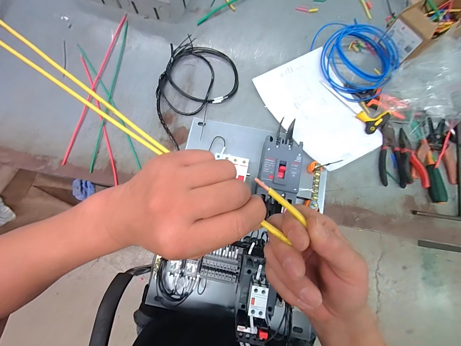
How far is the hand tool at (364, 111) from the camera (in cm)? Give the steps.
Edges: (320, 82), (390, 115)
Real span across the line of sight ~ 19.2 cm
Apparent span = sqrt((390 - 320)**2 + (115 - 82)**2) = 77 px
Focal length ~ 200 px
Depth = focal length * real span / apparent span = 200 * 19.2 / 77 = 49.9 cm
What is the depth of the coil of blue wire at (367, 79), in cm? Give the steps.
Edges: (310, 48), (397, 48)
Real span across the line of sight ~ 22.2 cm
Apparent span = 397 - 310 = 87 px
Depth = focal length * real span / apparent span = 200 * 22.2 / 87 = 51.0 cm
